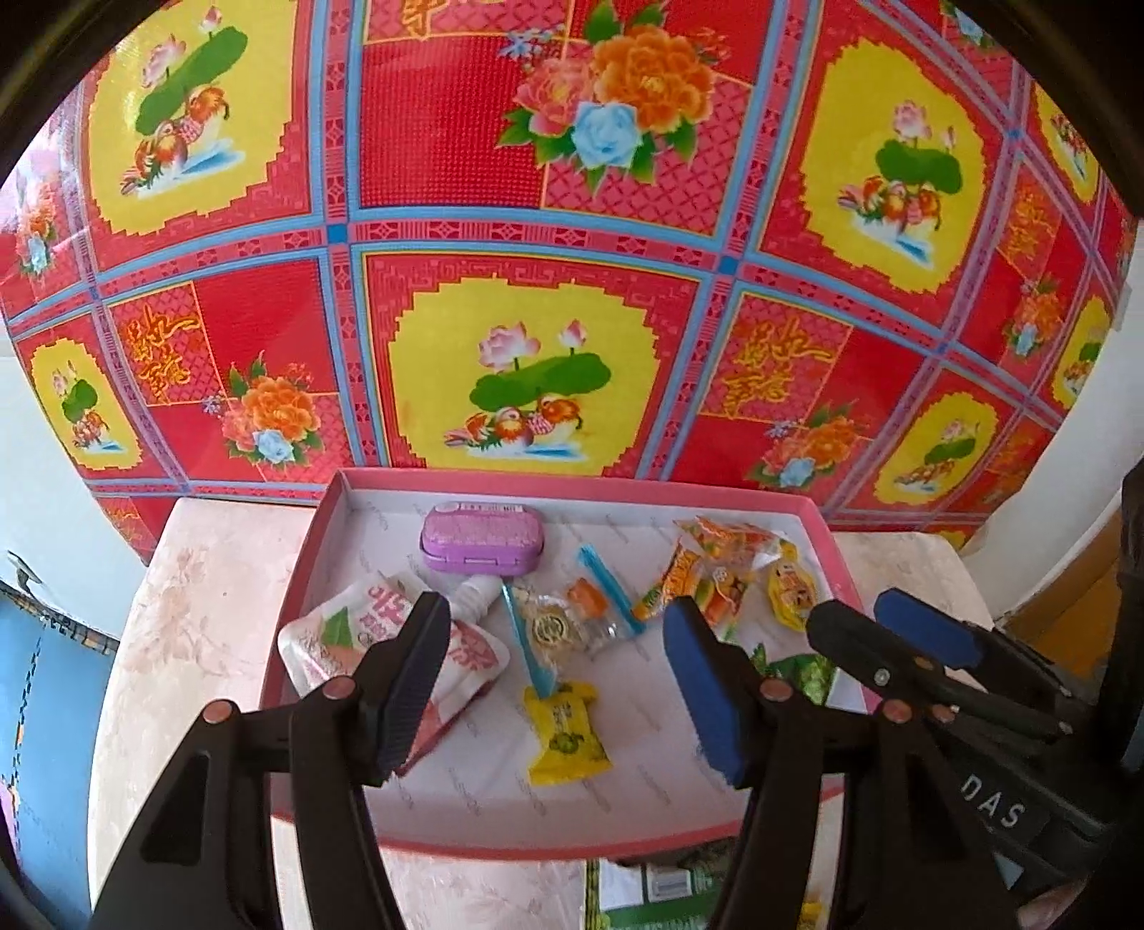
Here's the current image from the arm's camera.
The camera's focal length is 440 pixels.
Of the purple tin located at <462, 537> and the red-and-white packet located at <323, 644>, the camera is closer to the red-and-white packet.
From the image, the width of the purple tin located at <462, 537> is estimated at 2 in.
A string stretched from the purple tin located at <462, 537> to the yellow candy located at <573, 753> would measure 4 in.
